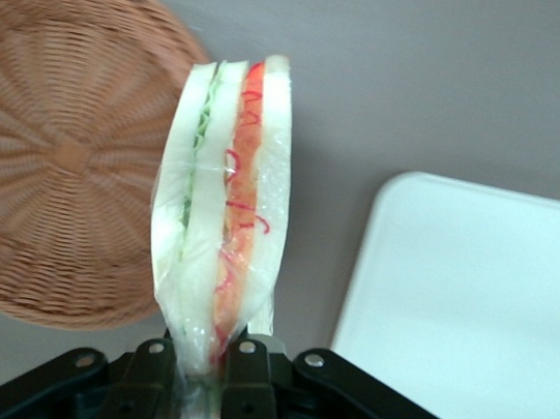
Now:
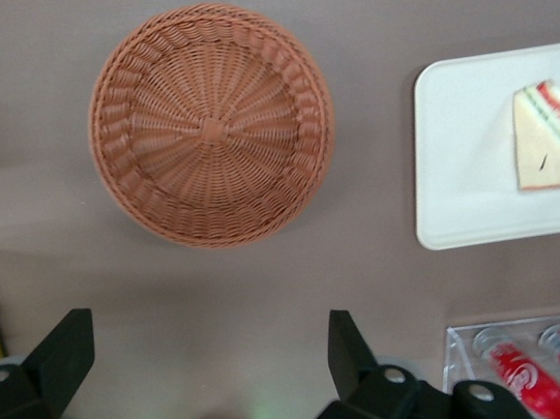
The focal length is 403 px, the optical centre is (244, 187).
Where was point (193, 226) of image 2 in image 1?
[0, 275]
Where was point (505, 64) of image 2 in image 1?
[518, 212]
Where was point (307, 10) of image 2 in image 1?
[261, 35]
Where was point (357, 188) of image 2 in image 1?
hidden
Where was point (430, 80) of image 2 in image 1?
[404, 194]
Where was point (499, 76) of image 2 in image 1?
[504, 224]
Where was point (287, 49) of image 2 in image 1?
hidden
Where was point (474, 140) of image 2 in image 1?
[440, 298]
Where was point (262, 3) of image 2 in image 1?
[198, 1]
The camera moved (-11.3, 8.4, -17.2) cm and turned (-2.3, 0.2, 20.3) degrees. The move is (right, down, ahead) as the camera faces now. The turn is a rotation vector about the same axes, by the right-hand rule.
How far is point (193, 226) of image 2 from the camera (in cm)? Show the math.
In image 1: (0, 275)
Lens distortion: small
With the camera's turn undone = (0, 275) rotated by (2.3, -0.2, -20.3) degrees = (43, 337)
Disparity in x = 43 - 193 = -150 px
Pixels from centre = 43 - 244 = -201 px
Depth = (focal length · move right - pixels from centre · move ahead) / disparity = (403 · (-11.3) - (-201) · (-17.2)) / (-150) = (-4553.9 - 3457.2) / (-150) = -8011.1 / (-150) = 53.4 cm
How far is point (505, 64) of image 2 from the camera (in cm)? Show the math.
In image 1: (518, 212)
Lens distortion: small
With the camera's turn undone = (518, 212) rotated by (2.3, -0.2, -20.3) degrees = (506, 100)
Disparity in y = 100 - 64 = 36 px
Pixels from centre = 100 - 187 = -87 px
Depth = (focal length · move down - pixels from centre · move ahead) / disparity = (403 · 8.4 - (-87) · (-17.2)) / 36 = (3385.2 - 1496.4) / 36 = 1888.8 / 36 = 52.5 cm
